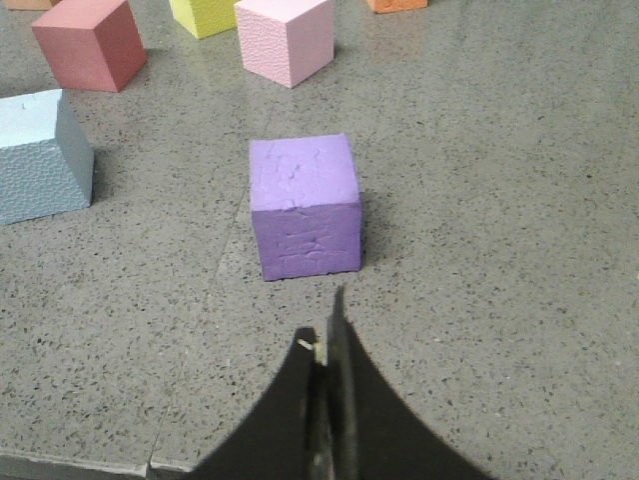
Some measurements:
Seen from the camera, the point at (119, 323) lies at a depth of 280 mm.
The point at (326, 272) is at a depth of 293 mm.
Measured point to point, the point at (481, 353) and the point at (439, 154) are 163 mm apart.
